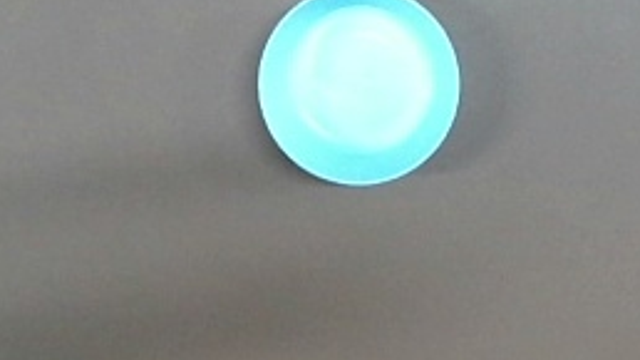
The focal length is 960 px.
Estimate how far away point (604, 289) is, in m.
0.642
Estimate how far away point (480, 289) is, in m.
0.644
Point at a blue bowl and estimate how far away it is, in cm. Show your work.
Pixel: (358, 85)
Opposite edges: (256, 85), (460, 85)
Span in pixels = 460 - 256 = 204 px
Actual span ≈ 12.6 cm
Depth = focal length · actual span / span in pixels = 960 · 12.6 / 204 = 59.3 cm
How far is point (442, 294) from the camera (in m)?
0.645
